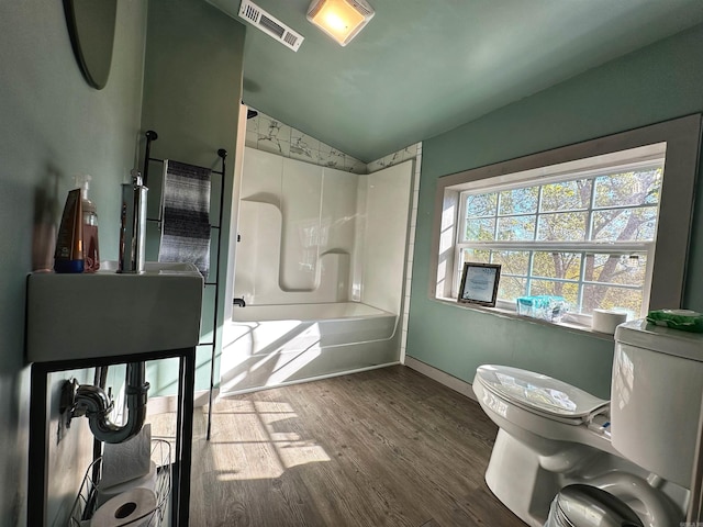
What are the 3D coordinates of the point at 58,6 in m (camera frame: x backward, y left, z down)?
(-0.66, 0.64, -0.56)

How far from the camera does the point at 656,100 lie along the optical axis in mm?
1485

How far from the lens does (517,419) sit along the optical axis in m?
1.29

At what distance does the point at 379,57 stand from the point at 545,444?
7.71 feet

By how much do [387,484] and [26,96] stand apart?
1.82 meters

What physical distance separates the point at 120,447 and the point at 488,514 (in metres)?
1.50

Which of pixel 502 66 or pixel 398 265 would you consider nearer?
pixel 502 66

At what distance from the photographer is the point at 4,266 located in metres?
0.52

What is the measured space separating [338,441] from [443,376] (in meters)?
1.20

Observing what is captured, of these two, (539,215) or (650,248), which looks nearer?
(650,248)

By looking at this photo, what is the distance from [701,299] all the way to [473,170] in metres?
1.49

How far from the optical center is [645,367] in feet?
2.96

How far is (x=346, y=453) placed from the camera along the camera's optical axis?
1.66 m

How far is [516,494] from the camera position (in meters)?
1.36

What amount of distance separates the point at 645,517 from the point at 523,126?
2.09m

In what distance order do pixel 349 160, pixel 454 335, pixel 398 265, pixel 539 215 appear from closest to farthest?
pixel 539 215 → pixel 454 335 → pixel 398 265 → pixel 349 160

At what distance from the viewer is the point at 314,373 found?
103 inches

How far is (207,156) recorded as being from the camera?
202cm

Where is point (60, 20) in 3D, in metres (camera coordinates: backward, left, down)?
(-0.67, 0.65, -0.54)

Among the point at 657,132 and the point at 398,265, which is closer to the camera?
the point at 657,132

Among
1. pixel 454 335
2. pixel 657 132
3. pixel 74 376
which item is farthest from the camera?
pixel 454 335

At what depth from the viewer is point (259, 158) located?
120 inches

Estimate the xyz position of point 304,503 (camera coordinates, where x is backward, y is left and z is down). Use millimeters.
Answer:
(-1329, 206, 1058)
